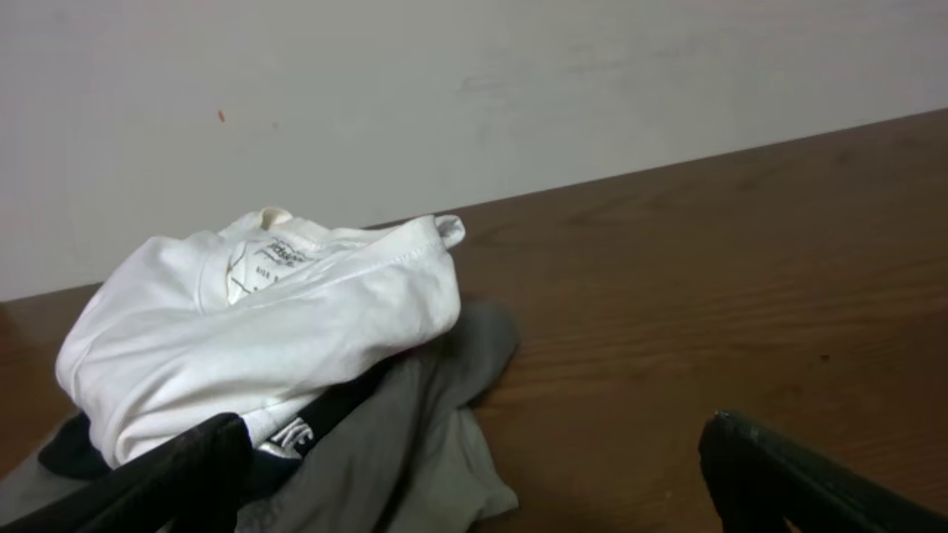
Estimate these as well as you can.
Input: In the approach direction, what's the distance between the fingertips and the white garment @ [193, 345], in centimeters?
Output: 10.0 centimeters
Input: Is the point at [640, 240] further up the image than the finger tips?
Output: yes
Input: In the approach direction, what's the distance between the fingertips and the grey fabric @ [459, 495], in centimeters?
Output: 9.7 centimeters
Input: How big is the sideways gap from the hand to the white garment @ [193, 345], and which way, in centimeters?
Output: left: 12.3 centimeters
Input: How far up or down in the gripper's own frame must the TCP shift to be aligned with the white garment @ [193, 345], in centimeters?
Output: down: 5.0 centimeters
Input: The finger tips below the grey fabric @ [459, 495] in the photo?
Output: no
